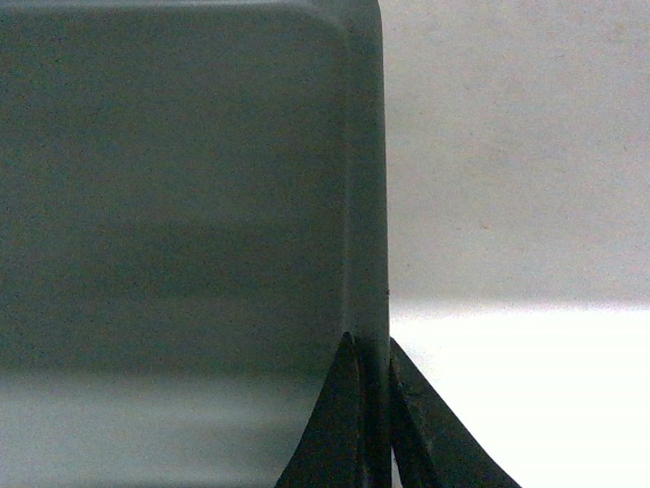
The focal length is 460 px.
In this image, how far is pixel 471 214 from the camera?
0.558ft

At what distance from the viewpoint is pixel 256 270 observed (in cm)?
11.5

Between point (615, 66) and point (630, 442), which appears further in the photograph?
point (615, 66)

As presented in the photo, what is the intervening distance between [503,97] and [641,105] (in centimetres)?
6.0

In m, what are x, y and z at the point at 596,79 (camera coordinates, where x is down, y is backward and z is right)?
(-0.073, -0.203, 0.120)

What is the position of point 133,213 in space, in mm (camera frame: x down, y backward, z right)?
(-8, -123, -52)

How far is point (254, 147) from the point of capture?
0.133 metres

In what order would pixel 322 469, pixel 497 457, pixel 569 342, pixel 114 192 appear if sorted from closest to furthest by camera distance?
pixel 322 469
pixel 114 192
pixel 569 342
pixel 497 457

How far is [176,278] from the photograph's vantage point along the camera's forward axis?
11.4 cm

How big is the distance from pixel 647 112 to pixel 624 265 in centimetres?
7.7

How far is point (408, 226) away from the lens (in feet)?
0.519

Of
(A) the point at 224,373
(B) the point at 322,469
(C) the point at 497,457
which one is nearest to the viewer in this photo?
(B) the point at 322,469

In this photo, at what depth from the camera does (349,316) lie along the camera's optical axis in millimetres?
108

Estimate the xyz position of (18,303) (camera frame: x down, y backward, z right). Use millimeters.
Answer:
(15, -113, -76)

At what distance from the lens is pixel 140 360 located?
10.5 centimetres

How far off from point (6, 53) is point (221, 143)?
0.088 metres

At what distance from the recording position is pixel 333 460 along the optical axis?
2.58 inches

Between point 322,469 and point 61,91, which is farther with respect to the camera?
point 61,91

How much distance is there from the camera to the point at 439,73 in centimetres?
19.8

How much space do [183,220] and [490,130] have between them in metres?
0.131

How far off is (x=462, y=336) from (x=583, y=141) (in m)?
0.103

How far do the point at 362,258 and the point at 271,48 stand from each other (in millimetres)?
81

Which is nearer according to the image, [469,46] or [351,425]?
[351,425]
